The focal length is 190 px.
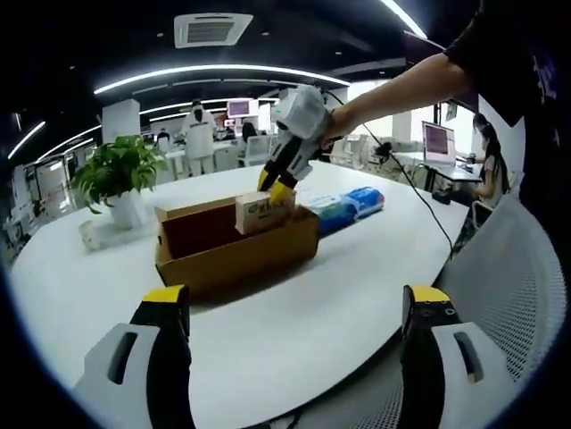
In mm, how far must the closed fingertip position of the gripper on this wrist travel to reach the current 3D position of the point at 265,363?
154

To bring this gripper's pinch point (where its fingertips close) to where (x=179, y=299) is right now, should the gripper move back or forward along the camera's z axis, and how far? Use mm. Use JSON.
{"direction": "back", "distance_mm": 44}

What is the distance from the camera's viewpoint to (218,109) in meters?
5.635

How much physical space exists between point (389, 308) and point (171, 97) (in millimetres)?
7143

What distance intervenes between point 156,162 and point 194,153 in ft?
7.526

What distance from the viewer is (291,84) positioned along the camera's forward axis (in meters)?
5.748

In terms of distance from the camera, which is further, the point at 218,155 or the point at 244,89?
the point at 244,89

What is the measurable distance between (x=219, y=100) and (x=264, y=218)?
6867mm

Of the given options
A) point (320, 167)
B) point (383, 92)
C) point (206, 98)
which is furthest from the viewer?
point (206, 98)

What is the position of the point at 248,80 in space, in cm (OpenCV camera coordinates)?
(-138.1, -391.1, 481.9)

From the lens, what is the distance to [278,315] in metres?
0.245

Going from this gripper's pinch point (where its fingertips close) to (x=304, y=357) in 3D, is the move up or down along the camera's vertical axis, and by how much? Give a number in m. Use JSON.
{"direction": "down", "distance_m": 0.138}

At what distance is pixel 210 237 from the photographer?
0.390 meters

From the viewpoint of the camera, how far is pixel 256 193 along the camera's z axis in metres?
0.329

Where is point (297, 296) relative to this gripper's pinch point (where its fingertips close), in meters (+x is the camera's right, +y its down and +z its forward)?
(0.010, 0.094, 0.157)

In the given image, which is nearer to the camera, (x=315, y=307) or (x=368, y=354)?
(x=368, y=354)

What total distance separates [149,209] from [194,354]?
0.651 meters

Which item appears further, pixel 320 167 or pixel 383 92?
pixel 320 167

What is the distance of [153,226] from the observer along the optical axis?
48.2cm

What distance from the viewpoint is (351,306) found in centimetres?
25.5

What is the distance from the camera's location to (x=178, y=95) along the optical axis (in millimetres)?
4584

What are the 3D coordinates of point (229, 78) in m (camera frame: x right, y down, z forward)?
(-1.889, -3.840, 4.466)

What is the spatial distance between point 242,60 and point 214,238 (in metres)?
4.811

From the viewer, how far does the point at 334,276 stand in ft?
1.050

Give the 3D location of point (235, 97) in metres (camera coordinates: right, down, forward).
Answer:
(-2.120, -3.990, 5.877)

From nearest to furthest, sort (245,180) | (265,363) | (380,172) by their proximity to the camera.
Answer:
1. (265,363)
2. (245,180)
3. (380,172)

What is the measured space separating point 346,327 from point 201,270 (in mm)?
228
